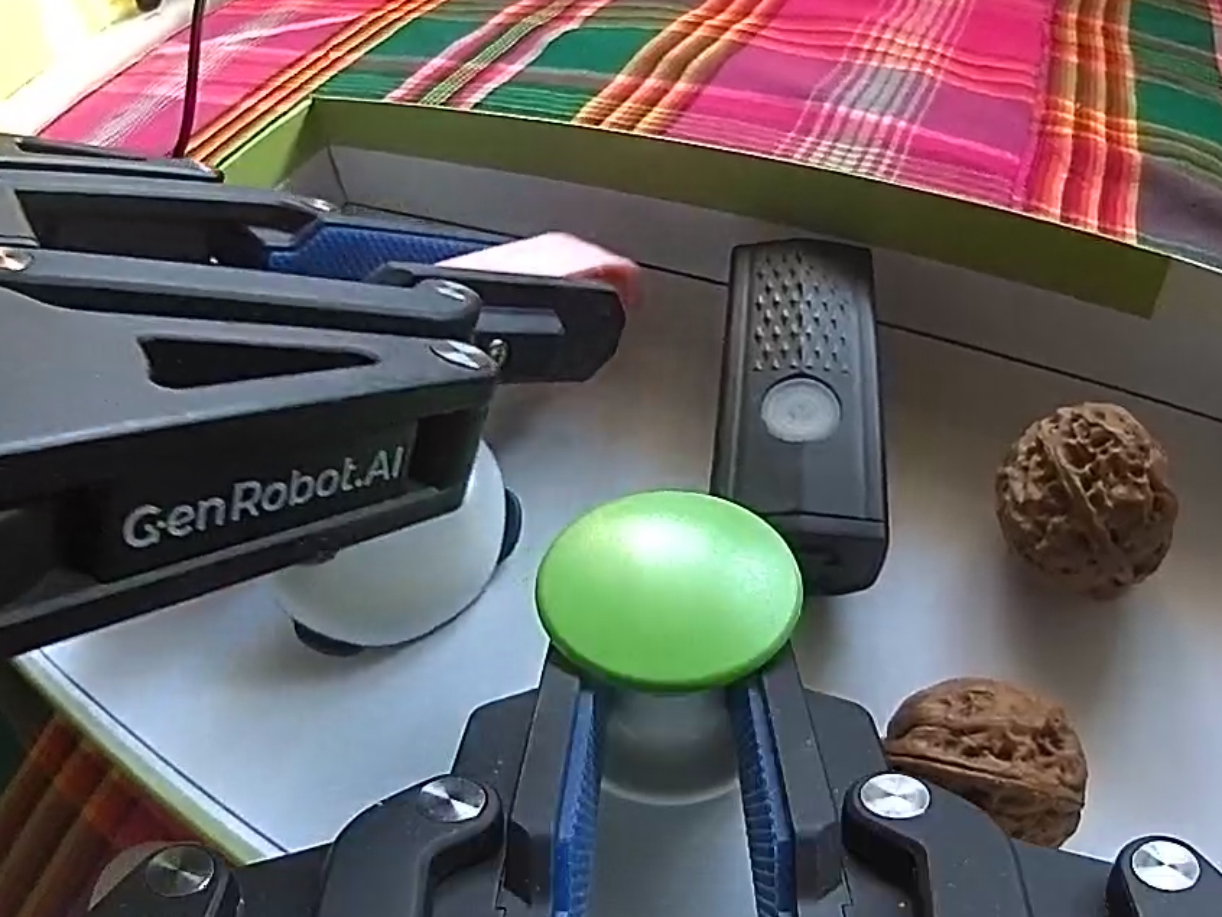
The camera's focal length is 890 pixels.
[request] Would 'it's to the right of the smaller walnut near column 990, row 742' be a correct hint for locating the round button near column 796, row 409 in this photo?
[reply] No.
[request] Looking through the back of a transparency of this image, is the green cap near column 668, row 592 on the left or right of the smaller walnut near column 990, row 742?
[reply] Right.
[request] Reading the photo row by row from the bottom, which of the green cap near column 668, row 592 or the round button near column 796, row 409 would you reach first?
[reply] The green cap.
